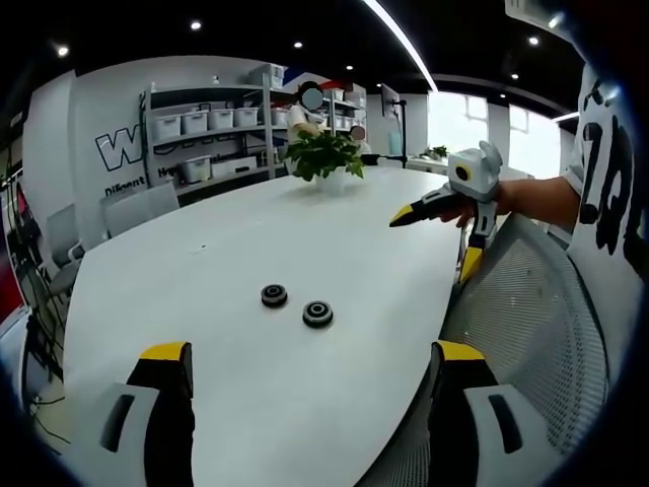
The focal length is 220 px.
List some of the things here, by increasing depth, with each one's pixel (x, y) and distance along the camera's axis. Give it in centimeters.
1. black round wheel: [316, 315], 30.0 cm
2. black round wheel: [273, 295], 33.9 cm
3. green potted plant: [328, 159], 88.3 cm
4. white storage bin: [165, 127], 137.9 cm
5. white storage bin: [195, 122], 162.4 cm
6. white storage bin: [218, 119], 178.8 cm
7. gray metal shelf: [191, 188], 191.4 cm
8. white storage bin: [197, 169], 200.3 cm
9. white storage bin: [247, 117], 205.1 cm
10. white storage bin: [275, 73], 220.0 cm
11. white storage bin: [220, 169], 230.1 cm
12. white storage bin: [245, 164], 253.5 cm
13. white storage bin: [337, 94], 328.3 cm
14. green potted plant: [437, 153], 357.2 cm
15. white storage bin: [358, 98], 376.1 cm

